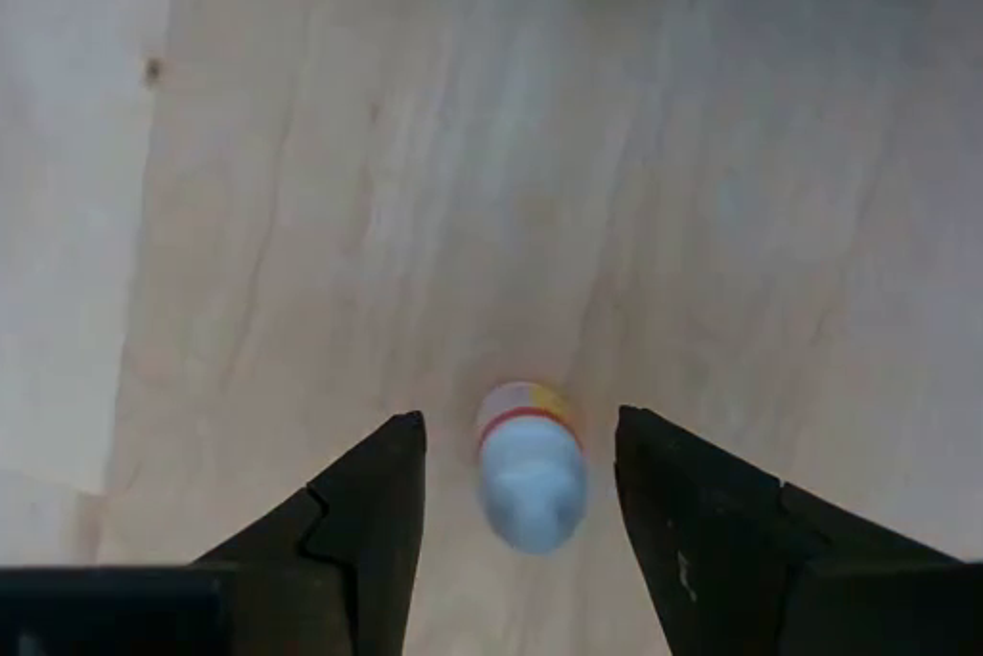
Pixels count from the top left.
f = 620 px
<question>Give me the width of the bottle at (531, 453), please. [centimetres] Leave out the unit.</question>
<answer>1.8</answer>
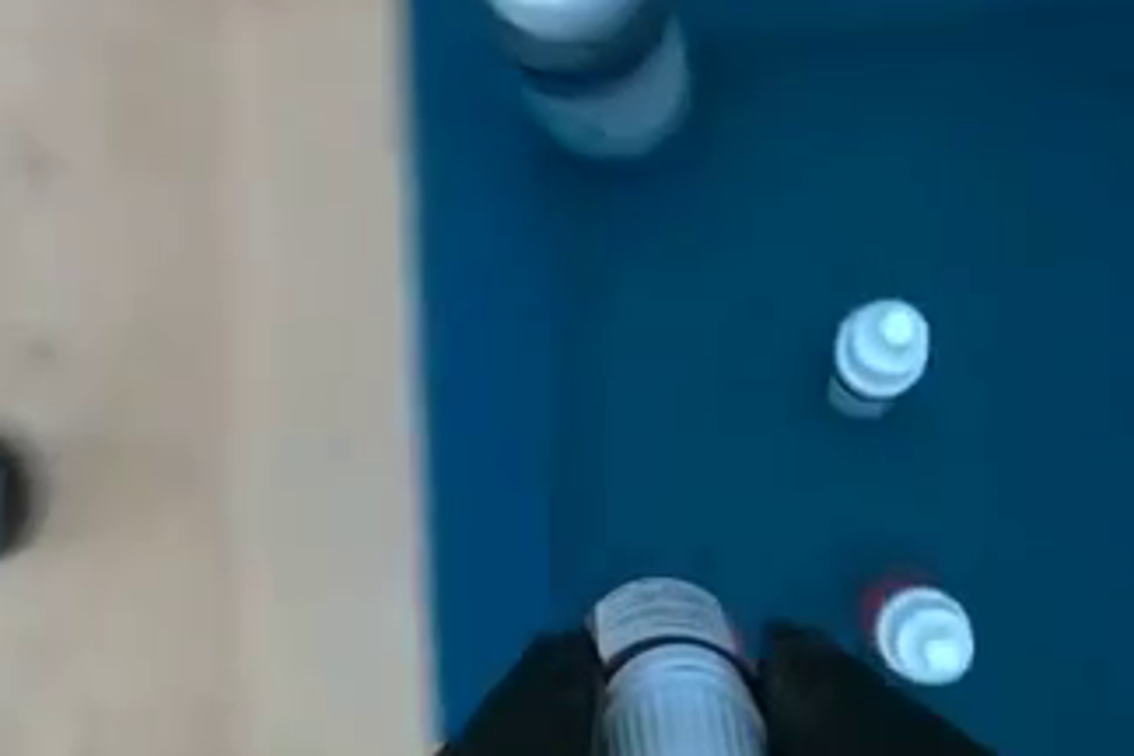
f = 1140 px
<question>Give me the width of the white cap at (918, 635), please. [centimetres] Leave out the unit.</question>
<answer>1.8</answer>
